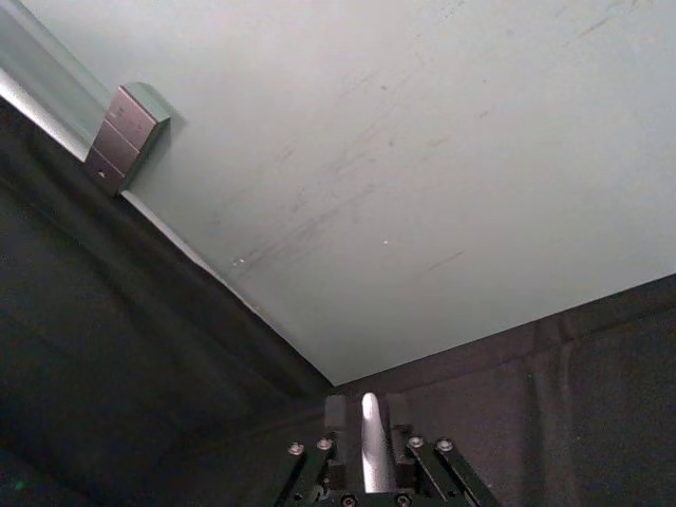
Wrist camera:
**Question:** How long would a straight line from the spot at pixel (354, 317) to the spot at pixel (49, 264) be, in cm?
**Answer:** The 3D distance between the spot at pixel (354, 317) and the spot at pixel (49, 264) comes to 65.4 centimetres.

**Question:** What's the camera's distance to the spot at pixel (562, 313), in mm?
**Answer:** The spot at pixel (562, 313) is at a depth of 370 millimetres.

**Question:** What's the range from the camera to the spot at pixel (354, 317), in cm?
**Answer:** Relative to the camera, the spot at pixel (354, 317) sits at a depth of 92.9 centimetres.

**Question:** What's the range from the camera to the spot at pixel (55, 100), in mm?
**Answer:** Seen from the camera, the spot at pixel (55, 100) lies at a depth of 855 millimetres.

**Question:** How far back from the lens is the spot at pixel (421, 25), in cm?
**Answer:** The spot at pixel (421, 25) appears at a camera distance of 55.8 centimetres.

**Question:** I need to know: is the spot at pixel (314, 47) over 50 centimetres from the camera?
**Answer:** yes

